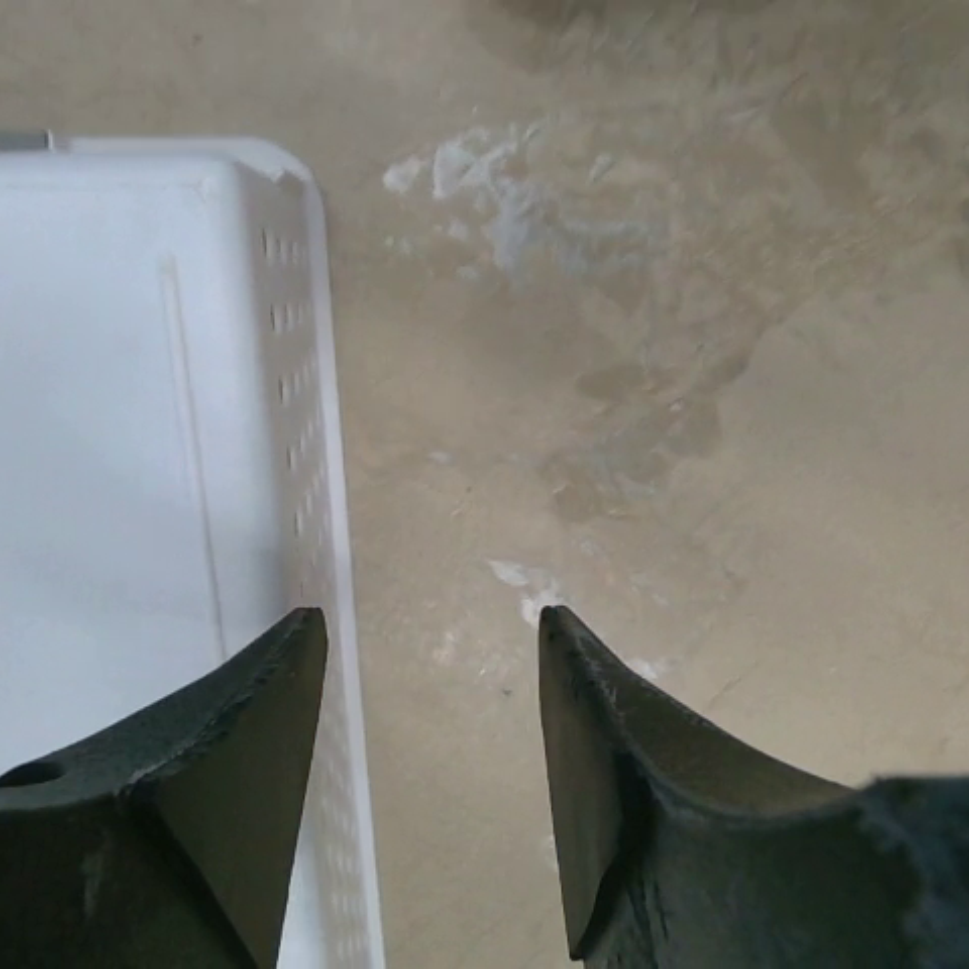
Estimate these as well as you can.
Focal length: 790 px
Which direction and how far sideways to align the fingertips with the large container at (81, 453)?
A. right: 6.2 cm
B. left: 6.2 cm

B

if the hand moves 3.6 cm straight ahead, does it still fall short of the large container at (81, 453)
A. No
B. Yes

A

